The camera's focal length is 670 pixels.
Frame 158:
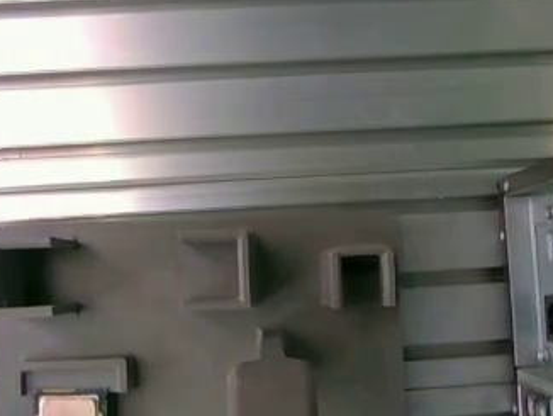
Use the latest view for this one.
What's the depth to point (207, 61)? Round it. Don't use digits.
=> thirty-seven centimetres
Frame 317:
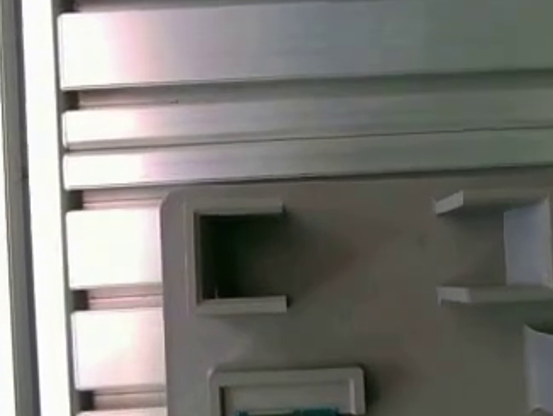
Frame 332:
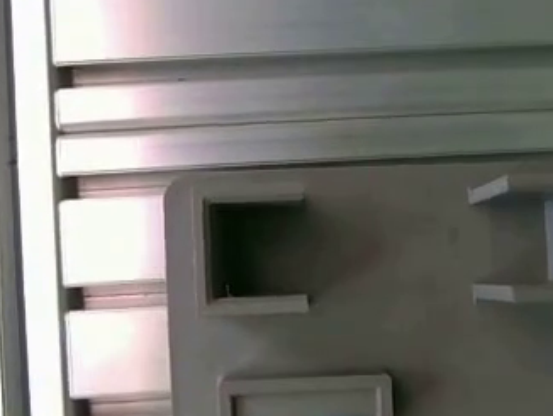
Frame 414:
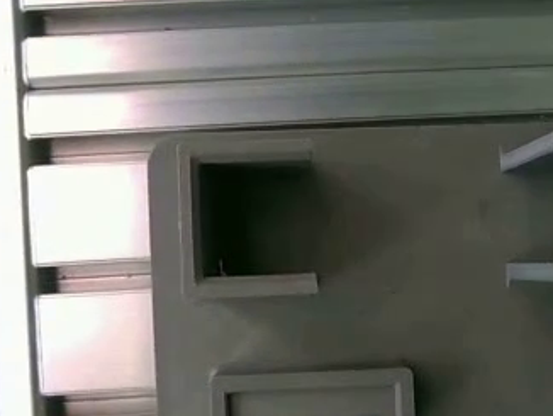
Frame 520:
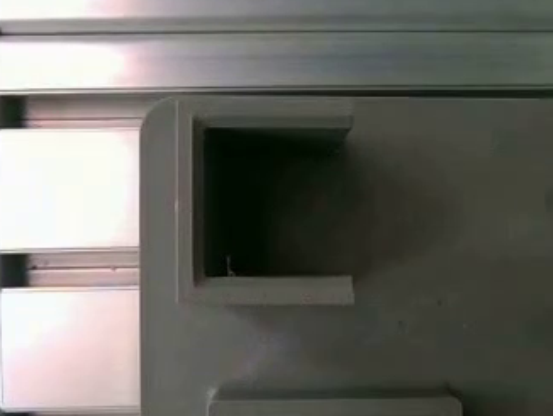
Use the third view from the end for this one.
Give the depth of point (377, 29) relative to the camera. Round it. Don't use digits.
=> twenty-five centimetres
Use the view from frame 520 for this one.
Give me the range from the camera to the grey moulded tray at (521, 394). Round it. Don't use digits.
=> sixteen centimetres
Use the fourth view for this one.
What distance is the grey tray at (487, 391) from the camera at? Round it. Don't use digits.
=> twenty centimetres
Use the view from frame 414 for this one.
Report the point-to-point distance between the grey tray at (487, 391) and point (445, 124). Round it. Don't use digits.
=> eight centimetres
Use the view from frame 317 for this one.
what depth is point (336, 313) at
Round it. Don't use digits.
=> twenty-six centimetres
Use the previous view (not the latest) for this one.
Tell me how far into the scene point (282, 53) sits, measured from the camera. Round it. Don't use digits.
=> twenty-one centimetres
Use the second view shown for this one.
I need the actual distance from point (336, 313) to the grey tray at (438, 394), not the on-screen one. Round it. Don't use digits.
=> five centimetres
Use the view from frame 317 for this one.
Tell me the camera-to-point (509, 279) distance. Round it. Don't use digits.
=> twenty-six centimetres
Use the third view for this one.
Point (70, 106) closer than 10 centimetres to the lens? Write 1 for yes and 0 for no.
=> 0
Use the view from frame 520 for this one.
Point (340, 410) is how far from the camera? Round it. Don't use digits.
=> fifteen centimetres
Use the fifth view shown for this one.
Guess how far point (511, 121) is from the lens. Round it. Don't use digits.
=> seventeen centimetres
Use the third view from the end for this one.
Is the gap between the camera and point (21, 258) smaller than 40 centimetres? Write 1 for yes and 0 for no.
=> 1
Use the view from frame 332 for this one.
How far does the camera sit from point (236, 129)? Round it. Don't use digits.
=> twenty-five centimetres
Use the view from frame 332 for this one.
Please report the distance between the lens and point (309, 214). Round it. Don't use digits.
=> twenty-four centimetres
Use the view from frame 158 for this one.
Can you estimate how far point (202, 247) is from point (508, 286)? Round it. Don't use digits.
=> seventeen centimetres
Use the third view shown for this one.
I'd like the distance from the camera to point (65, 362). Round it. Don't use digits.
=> twenty-four centimetres
